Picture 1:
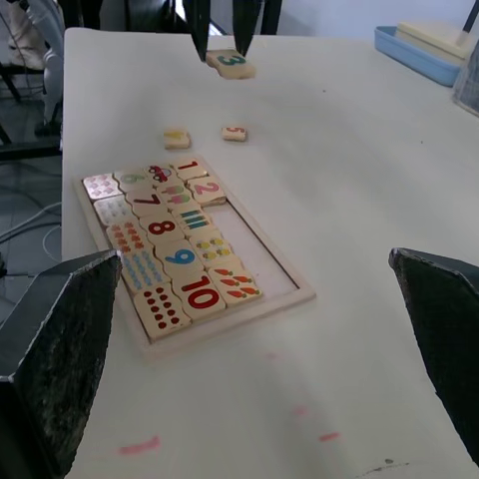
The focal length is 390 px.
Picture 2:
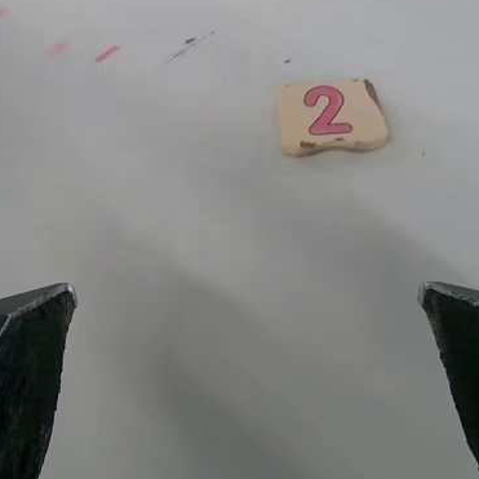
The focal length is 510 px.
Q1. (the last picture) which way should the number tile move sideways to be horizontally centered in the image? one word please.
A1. Left

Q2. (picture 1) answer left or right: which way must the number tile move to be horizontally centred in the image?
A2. Right

